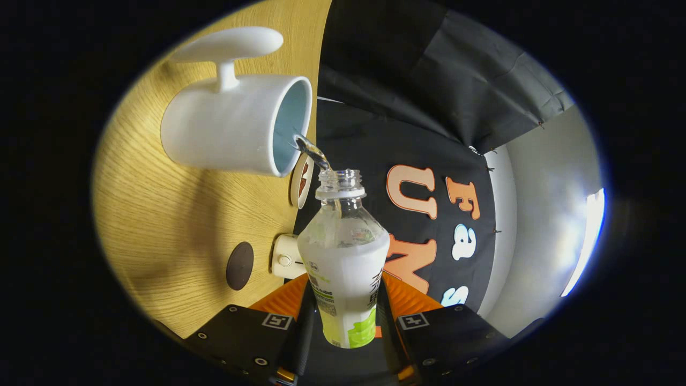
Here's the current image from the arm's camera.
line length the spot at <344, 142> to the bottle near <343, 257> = 84.7 centimeters.
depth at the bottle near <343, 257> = 8.3 centimeters.
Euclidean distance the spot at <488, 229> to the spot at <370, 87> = 126.6 centimeters.
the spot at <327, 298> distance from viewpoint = 9.8 centimeters.
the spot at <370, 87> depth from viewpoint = 72.6 centimeters.
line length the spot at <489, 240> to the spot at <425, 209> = 68.5 centimeters.
